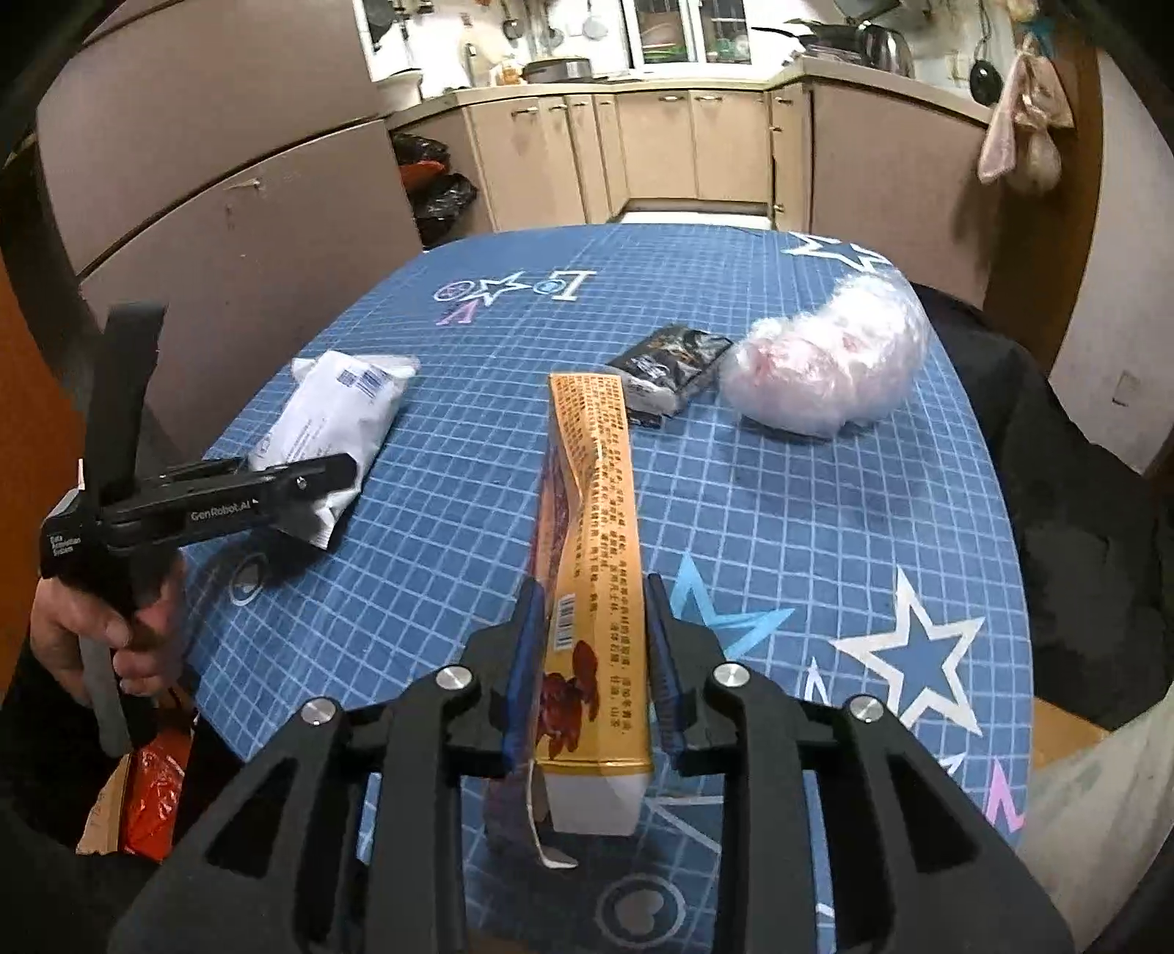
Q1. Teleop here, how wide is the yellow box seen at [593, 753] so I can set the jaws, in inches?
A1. It's about 0.9 in across.

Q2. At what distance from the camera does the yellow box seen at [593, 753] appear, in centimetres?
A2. I'd estimate 7.9 cm.

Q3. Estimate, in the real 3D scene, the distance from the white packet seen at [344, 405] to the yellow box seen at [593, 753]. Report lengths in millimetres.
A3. About 223 mm.

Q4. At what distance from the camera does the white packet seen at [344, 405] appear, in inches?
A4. 8.7 in from the camera.

